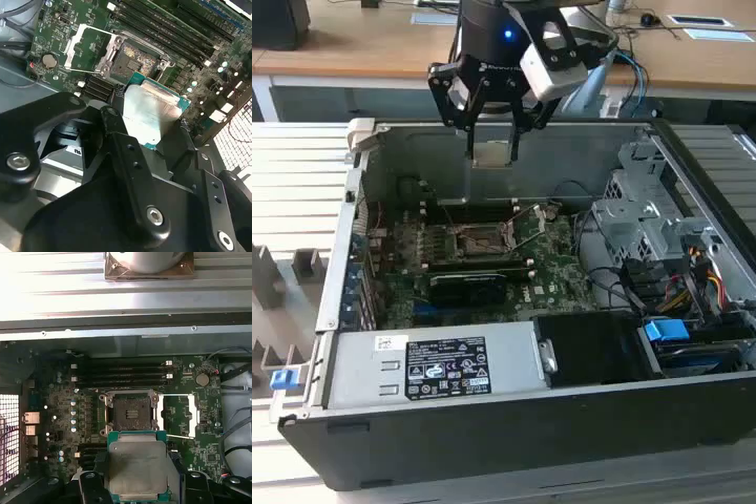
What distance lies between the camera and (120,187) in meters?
0.072

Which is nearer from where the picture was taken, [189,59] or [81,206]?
[81,206]

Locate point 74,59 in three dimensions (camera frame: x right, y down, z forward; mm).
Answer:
(-75, -98, 307)

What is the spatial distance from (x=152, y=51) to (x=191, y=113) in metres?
0.124

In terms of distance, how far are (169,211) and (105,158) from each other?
34 mm

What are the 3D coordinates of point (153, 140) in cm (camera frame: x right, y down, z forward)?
(2.1, 1.1, 16.0)

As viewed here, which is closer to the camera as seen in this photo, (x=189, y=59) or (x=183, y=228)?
(x=183, y=228)

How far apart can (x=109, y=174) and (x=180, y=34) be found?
25.6cm

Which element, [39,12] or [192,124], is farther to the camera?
[192,124]

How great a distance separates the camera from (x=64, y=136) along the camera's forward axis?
10.4cm

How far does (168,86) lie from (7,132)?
283mm

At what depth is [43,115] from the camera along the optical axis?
8.5cm

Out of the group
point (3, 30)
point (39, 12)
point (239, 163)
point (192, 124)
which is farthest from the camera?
point (192, 124)

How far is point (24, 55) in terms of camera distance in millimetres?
325

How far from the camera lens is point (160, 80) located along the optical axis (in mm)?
319

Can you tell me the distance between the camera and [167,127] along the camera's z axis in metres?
0.152

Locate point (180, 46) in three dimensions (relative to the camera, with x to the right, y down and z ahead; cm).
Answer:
(7.6, -11.1, 28.6)

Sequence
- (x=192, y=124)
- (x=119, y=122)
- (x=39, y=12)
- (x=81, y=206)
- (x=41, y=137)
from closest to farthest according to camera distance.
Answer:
(x=81, y=206), (x=41, y=137), (x=119, y=122), (x=39, y=12), (x=192, y=124)

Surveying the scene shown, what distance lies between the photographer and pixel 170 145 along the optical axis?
0.468ft

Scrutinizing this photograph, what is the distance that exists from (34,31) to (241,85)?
1.026ft

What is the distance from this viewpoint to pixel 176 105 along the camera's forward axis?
14.2 centimetres

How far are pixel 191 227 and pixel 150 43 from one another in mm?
262

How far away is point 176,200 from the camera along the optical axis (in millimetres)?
81
